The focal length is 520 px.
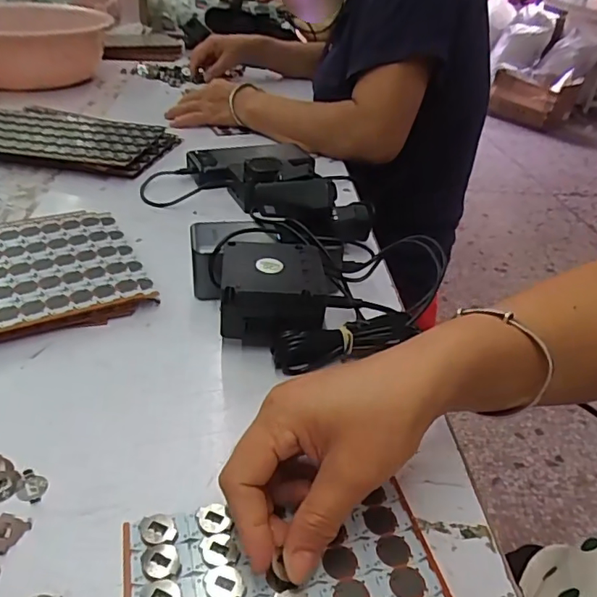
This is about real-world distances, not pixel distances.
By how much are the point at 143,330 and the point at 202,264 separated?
2.87 inches

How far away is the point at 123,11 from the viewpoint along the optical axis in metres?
1.52

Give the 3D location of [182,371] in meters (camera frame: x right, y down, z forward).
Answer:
(-0.086, 0.054, 0.379)

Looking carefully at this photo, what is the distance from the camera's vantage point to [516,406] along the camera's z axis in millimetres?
311

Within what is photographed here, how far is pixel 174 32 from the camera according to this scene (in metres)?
1.59

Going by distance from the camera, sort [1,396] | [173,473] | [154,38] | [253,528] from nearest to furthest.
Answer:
1. [253,528]
2. [173,473]
3. [1,396]
4. [154,38]

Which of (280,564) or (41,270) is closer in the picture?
(280,564)

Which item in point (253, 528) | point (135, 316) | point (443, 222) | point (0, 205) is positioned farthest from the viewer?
point (443, 222)

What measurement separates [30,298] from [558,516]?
1224mm

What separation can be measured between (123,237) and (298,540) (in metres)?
0.35

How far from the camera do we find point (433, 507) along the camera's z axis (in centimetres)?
29.6

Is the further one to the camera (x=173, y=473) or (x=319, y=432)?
(x=173, y=473)

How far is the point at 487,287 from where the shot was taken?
1942mm

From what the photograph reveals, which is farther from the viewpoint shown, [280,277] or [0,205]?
[0,205]

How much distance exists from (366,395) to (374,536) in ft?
0.28

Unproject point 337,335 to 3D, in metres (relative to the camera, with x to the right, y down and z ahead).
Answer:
(0.028, 0.027, 0.380)

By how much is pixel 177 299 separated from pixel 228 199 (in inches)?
8.49

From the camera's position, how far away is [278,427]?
0.25 metres

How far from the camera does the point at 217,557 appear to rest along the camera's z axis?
25.5cm

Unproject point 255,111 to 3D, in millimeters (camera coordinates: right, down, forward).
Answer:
(-66, -282, 809)

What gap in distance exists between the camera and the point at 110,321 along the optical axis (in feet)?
1.37

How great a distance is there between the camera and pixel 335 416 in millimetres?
248

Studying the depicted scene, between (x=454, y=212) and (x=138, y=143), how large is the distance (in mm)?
522
